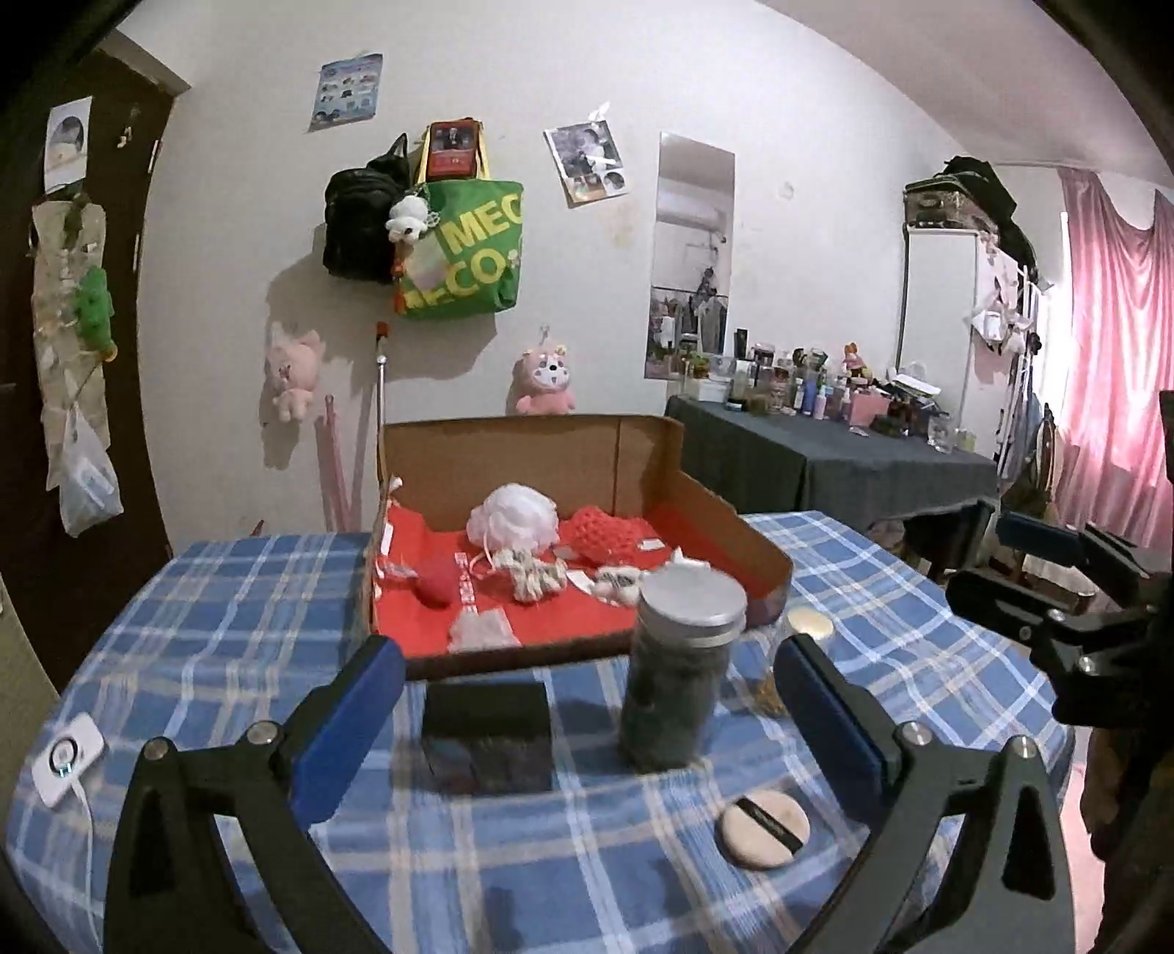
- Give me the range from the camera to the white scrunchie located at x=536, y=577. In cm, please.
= 40.8
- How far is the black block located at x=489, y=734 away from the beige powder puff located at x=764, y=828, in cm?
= 16.6
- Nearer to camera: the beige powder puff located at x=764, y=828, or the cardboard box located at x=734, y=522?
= beige powder puff
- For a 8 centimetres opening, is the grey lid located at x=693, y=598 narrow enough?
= yes
